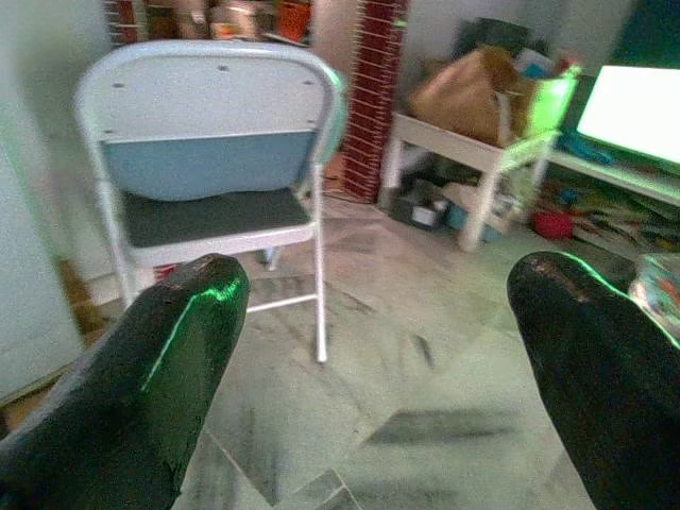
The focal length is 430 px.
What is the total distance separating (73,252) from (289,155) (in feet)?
1.947

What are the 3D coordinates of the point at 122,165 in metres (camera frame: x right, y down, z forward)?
(-0.383, -0.149, 0.754)

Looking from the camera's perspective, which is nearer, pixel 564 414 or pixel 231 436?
pixel 564 414

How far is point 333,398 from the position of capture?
1.009m

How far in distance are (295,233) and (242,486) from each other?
1.663 feet

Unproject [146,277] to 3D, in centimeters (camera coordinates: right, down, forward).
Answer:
(-48.2, 6.9, 106.5)

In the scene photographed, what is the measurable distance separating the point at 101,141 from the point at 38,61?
349 mm

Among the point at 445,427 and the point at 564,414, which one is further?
the point at 445,427

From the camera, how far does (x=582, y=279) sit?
84 millimetres

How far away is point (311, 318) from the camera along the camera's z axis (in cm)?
123.4

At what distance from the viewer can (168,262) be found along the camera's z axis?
2.631 ft

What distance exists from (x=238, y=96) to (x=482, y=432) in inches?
34.60

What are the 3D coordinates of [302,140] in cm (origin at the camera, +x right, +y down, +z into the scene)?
(-7.6, -21.9, 86.2)

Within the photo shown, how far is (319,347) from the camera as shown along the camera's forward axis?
1.081 m

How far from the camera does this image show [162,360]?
0.207 feet

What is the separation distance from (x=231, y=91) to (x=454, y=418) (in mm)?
848

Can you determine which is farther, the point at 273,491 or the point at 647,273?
the point at 647,273

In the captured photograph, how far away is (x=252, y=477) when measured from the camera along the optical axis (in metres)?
0.844

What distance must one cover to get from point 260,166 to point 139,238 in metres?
0.274

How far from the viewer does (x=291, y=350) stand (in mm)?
1119

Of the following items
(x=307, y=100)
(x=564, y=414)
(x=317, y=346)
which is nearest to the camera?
(x=564, y=414)

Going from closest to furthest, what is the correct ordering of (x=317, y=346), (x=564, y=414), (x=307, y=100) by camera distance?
(x=564, y=414) < (x=307, y=100) < (x=317, y=346)

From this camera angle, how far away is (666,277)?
1368mm
